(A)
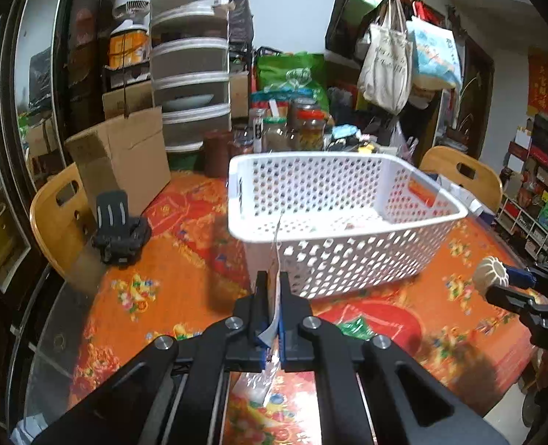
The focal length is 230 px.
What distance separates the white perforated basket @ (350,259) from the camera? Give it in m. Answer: 0.213
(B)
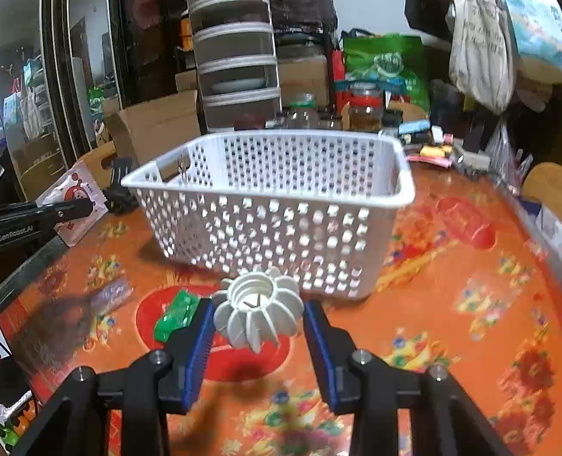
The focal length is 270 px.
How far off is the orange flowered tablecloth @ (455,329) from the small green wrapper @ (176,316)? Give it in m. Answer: 0.287
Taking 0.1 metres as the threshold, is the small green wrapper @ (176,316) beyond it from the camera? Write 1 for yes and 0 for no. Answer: 1
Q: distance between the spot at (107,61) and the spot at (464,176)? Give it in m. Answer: 2.015
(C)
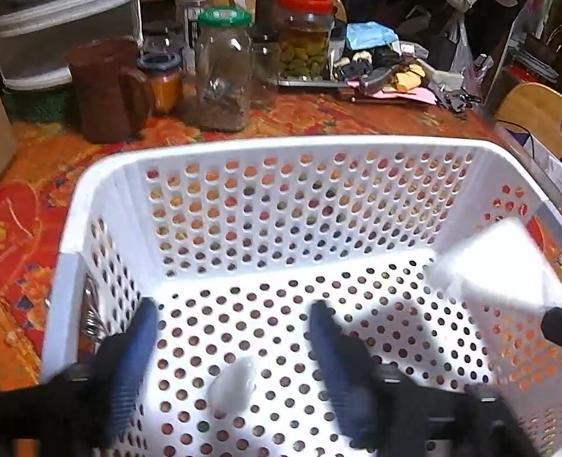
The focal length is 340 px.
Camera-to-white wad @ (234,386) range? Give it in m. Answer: 0.207
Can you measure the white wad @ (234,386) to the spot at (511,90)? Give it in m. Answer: 0.821
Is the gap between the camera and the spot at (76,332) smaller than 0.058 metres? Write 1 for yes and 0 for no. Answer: 0
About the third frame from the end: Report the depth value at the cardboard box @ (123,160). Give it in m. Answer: 0.337
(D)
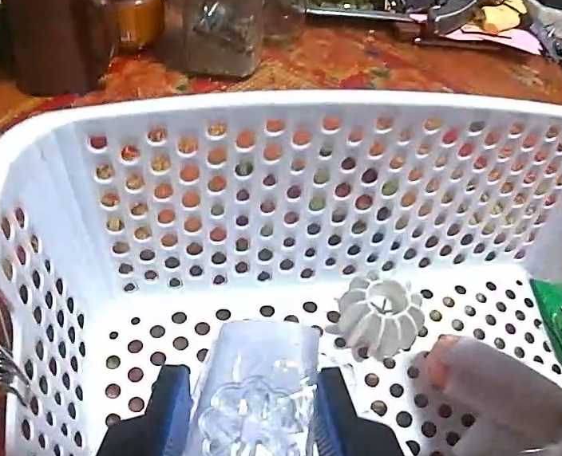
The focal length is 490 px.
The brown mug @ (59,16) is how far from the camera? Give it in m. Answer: 0.325
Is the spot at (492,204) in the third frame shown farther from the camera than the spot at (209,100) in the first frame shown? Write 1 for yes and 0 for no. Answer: 0
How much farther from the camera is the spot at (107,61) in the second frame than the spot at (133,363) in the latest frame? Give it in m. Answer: 1.004
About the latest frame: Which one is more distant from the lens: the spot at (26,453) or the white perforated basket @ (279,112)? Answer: white perforated basket @ (279,112)
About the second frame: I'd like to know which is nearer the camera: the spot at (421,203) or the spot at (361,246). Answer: spot at (361,246)
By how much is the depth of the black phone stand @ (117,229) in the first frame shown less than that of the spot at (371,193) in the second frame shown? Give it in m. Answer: 0.078
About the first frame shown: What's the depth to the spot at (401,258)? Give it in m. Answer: 0.235
